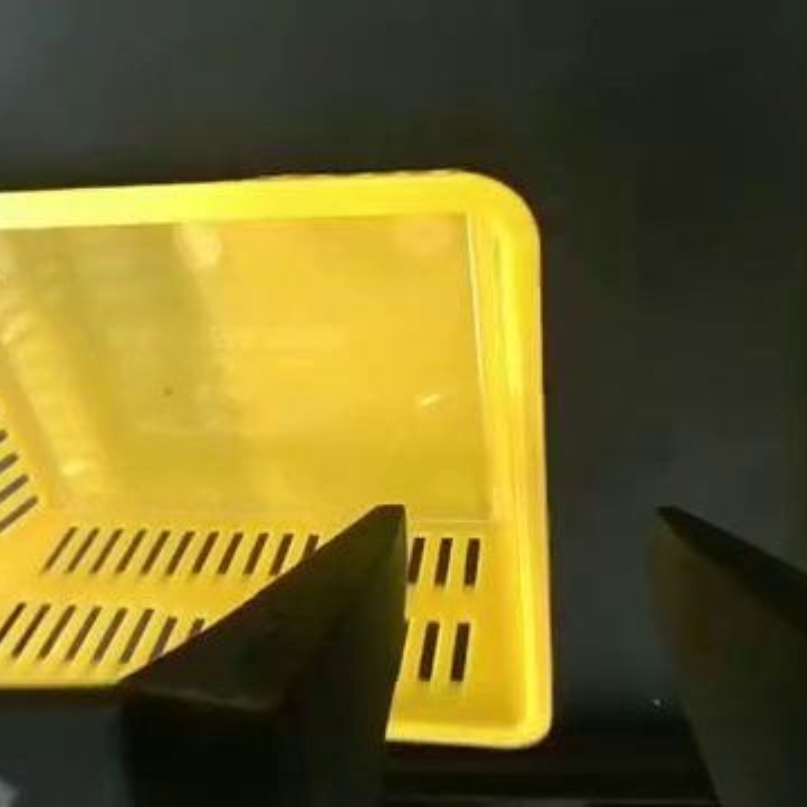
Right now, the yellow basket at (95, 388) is 5.4 inches from the gripper tips.
